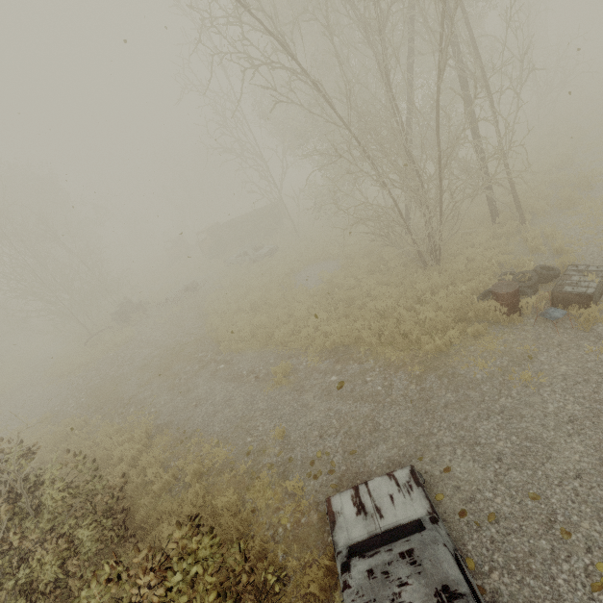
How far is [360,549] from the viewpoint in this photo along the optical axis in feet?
14.0

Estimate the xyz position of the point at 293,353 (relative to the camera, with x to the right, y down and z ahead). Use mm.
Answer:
(-269, 1805, 10664)

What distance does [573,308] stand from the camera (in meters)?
7.21

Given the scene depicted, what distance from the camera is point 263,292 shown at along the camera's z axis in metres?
15.8

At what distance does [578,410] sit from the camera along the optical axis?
537 centimetres

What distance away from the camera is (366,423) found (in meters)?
7.07

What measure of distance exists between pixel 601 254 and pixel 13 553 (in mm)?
14951

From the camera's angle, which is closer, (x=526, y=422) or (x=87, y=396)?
(x=526, y=422)

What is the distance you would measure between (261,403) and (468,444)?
5526 mm

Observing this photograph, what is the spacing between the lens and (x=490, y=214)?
1248 centimetres

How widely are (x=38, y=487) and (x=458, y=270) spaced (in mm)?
12665

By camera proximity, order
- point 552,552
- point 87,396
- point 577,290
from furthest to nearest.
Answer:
point 87,396, point 577,290, point 552,552

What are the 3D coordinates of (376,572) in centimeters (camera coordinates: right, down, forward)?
(88, 318, 359)

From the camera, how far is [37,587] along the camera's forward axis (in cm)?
515

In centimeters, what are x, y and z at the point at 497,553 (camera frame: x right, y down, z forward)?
(270, 347, 421)

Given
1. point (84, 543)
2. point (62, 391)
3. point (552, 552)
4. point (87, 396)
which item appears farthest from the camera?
point (62, 391)

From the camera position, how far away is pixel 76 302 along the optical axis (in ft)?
70.4

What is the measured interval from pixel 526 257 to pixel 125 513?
514 inches

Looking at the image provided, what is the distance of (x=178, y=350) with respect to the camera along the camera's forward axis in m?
14.6

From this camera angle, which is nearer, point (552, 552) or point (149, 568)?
point (149, 568)

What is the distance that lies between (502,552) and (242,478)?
508cm

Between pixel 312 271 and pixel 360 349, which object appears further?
pixel 312 271

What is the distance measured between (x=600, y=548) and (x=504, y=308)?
4.88 metres
